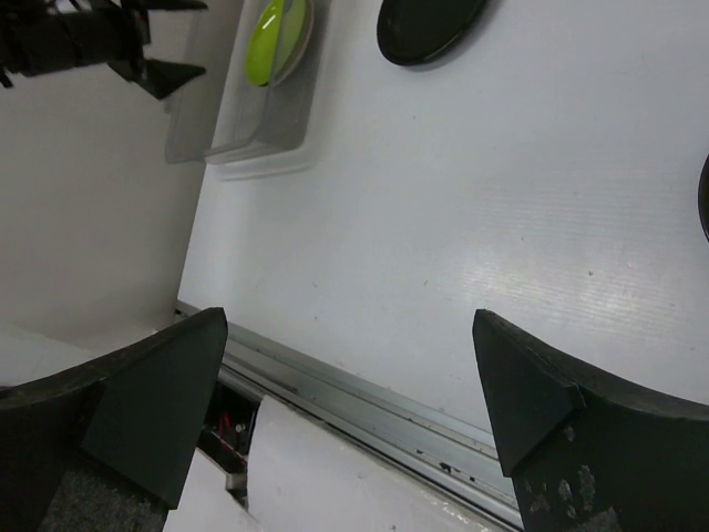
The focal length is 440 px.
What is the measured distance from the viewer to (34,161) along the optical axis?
67.9cm

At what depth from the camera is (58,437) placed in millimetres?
69

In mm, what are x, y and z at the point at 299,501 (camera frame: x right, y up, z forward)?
(-71, -263, 476)

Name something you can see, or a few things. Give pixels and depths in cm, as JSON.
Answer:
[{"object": "cream plates", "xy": [299, 50], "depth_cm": 59.4}, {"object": "bin", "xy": [260, 139], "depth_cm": 54.1}]

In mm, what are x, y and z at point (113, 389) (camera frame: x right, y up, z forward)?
(-49, -25, 84)

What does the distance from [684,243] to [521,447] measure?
0.247 metres

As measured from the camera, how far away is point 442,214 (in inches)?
16.23

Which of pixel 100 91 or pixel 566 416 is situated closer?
pixel 566 416

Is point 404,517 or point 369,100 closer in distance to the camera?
point 404,517

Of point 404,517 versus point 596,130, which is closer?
point 596,130

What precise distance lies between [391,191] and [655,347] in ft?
0.912

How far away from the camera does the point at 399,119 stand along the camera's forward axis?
474 mm

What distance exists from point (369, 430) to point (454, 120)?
32.0 centimetres

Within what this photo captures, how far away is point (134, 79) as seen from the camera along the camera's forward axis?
54.1 centimetres

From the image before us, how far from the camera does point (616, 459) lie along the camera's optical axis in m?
0.064

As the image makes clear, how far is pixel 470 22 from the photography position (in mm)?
420

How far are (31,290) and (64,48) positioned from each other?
1.360ft

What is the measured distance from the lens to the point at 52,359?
18.13 inches
